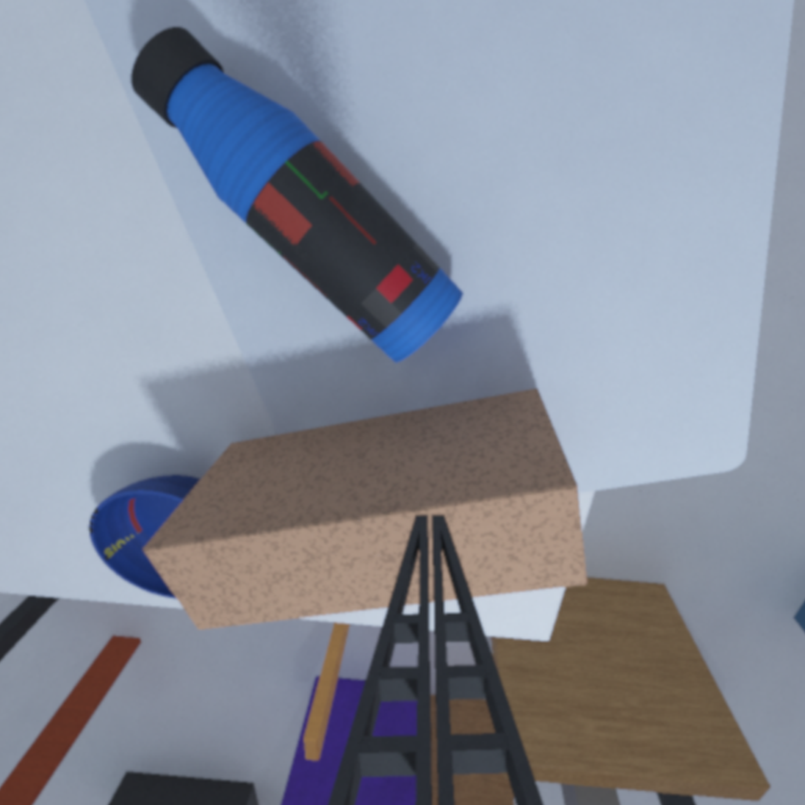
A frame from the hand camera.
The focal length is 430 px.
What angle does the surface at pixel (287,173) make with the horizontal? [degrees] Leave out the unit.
24
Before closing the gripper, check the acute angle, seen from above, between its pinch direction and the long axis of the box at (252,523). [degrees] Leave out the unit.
12
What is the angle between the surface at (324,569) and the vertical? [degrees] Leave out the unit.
90
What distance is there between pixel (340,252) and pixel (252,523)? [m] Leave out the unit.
0.12
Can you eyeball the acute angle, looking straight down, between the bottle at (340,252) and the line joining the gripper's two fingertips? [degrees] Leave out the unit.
46
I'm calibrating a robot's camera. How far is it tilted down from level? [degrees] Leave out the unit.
61
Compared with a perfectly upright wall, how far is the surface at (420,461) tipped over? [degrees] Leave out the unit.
0
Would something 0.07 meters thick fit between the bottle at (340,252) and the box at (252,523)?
No.
